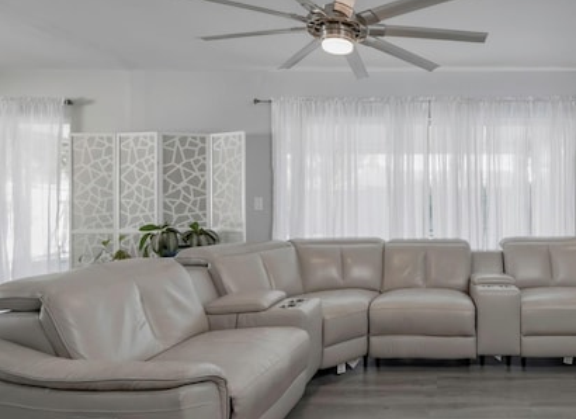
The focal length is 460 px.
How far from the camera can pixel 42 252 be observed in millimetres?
4792

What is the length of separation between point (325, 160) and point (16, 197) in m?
3.00

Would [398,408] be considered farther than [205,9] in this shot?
No

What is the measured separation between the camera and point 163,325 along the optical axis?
260 cm

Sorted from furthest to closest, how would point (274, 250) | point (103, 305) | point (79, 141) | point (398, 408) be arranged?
point (79, 141) → point (274, 250) → point (398, 408) → point (103, 305)

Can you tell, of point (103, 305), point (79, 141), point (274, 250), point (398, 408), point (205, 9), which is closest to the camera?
point (103, 305)

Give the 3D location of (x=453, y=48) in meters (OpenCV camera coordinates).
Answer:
(1.40, -1.36, 3.78)

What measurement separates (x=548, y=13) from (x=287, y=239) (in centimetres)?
291

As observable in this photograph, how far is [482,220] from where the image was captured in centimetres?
436

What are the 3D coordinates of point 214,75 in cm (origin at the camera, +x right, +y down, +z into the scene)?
(-73, -137, 480)

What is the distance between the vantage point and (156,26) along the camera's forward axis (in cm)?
355

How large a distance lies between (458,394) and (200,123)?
11.4 feet

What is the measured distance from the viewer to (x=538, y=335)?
319 centimetres

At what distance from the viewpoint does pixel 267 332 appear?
2631mm

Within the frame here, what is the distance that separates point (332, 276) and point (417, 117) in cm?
180

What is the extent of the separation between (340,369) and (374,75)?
284 cm

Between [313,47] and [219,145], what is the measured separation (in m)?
2.27

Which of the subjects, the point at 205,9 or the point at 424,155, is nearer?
the point at 205,9

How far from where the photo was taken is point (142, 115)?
15.9 ft

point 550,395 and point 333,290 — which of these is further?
point 333,290

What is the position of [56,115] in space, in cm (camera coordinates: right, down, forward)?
(-225, -92, 481)

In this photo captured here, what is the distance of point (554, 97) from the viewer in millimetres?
4255

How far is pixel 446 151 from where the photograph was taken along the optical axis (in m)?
4.41
